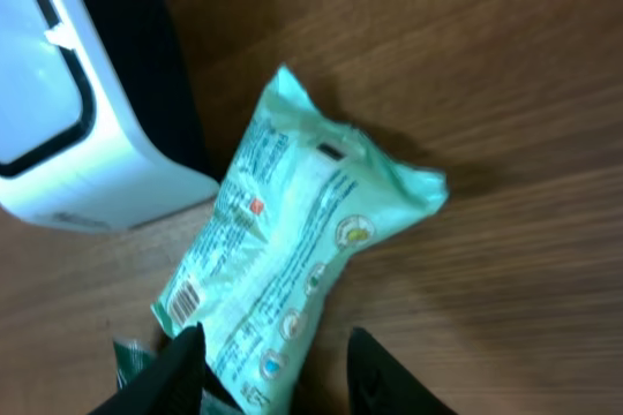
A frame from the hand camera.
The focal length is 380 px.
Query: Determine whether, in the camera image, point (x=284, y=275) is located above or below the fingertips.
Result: above
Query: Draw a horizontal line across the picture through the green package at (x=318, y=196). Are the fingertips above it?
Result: no
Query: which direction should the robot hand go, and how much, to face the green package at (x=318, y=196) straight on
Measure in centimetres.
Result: right: 1.3 cm / up: 2.6 cm
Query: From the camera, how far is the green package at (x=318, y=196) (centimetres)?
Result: 11.6 cm
